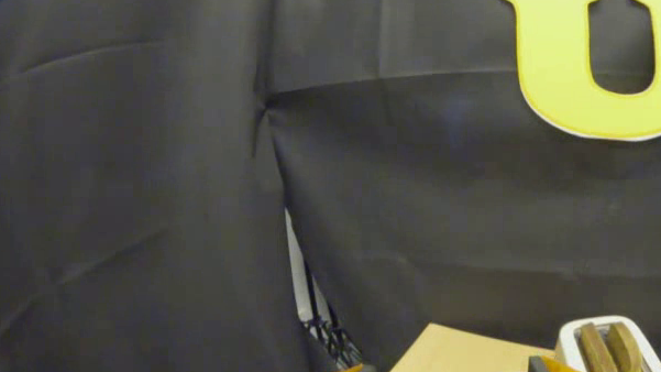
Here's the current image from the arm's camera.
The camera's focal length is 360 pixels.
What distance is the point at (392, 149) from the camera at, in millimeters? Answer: 640 mm
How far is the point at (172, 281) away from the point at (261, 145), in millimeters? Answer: 369 mm
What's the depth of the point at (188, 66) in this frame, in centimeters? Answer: 63.0 cm
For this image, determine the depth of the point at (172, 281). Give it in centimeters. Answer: 63.2 cm
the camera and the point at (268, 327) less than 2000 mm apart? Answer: yes
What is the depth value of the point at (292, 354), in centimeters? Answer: 81.6 cm
